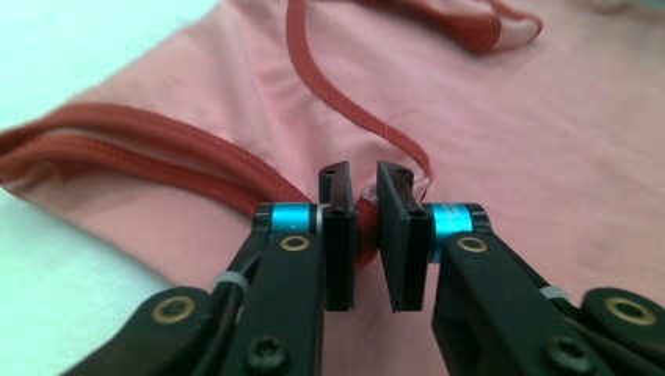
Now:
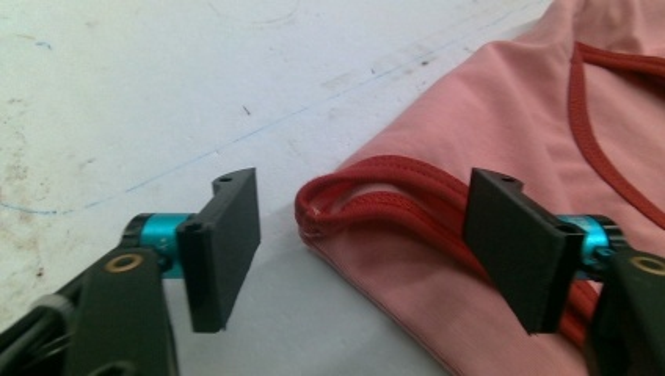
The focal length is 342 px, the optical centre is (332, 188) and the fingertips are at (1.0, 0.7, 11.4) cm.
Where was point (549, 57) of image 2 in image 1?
[267, 1]
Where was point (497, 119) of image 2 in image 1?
[212, 58]
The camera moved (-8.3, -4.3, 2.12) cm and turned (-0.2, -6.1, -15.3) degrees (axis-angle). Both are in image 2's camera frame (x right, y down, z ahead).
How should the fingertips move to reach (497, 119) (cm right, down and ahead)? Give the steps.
Same point in image 1: (212, 58)
Lens distortion: small
Without the rotation = (212, 58) rotated by (0.2, 6.1, 15.3) degrees = (288, 38)
Shift in x = 288 - 497 = -209 px
Pixels from centre = 288 - 332 = -44 px
Depth = (focal length * move right - pixels from centre * move ahead) / shift = (342 * (-8.3) - (-44) * 2.12) / (-209) = (-2838.6 - (-93.28)) / (-209) = -2745.32 / (-209) = 13.1 cm
Right of the camera = (x - centre x) * depth / focal length = (497 - 332) * 13.1 / 342 = 6.3 cm
Down from the camera = (y - centre y) * depth / focal length = (119 - 188) * 13.1 / 342 = -2.6 cm
From the fingertips = (right, down, depth) - fingertips = (6.3, -2.6, 13.1) - (1.0, 0.7, 11.4) = (5.3, -3.3, 1.7) cm
Between the fingers? no
